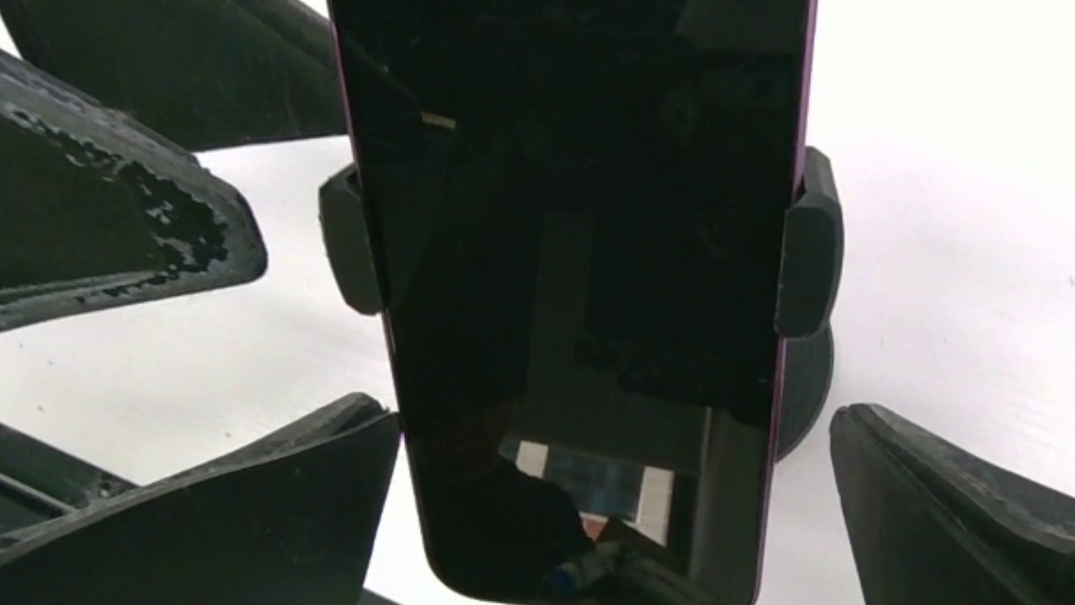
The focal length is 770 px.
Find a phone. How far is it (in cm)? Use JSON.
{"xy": [575, 38], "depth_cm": 10.9}
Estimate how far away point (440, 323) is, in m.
0.13
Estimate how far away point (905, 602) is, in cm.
11.4
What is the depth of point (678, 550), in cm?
14.9
